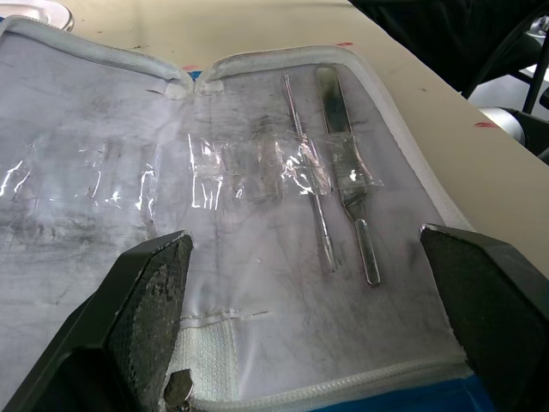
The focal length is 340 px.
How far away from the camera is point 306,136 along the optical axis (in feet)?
0.448

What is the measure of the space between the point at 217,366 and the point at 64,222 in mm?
71

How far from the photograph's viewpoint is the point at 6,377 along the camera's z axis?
0.076m

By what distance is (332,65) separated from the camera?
16.6 centimetres

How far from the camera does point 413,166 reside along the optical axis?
0.123m

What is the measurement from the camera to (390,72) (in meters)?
0.181

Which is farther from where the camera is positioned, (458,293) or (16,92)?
(16,92)

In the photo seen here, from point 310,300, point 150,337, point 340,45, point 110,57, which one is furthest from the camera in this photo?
point 340,45

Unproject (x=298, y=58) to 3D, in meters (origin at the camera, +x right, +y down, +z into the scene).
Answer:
(0.011, -0.070, 0.163)

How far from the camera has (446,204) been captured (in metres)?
0.110

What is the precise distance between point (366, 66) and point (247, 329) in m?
0.134

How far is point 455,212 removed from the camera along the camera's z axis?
0.355 feet

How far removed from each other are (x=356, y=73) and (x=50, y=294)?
0.153 m

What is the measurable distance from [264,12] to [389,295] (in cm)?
23.2

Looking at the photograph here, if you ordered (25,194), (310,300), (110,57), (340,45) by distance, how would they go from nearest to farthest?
1. (310,300)
2. (25,194)
3. (110,57)
4. (340,45)

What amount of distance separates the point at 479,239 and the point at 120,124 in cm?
13.4

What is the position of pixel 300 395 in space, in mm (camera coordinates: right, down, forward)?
(5, 44, 77)

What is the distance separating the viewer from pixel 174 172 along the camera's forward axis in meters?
0.123

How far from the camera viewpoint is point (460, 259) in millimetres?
80

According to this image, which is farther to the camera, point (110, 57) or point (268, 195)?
point (110, 57)

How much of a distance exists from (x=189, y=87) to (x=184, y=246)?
9.1 cm

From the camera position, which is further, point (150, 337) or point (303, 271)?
point (303, 271)

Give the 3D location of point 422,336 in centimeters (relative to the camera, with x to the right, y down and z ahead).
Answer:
(3.7, 3.4, 8.5)
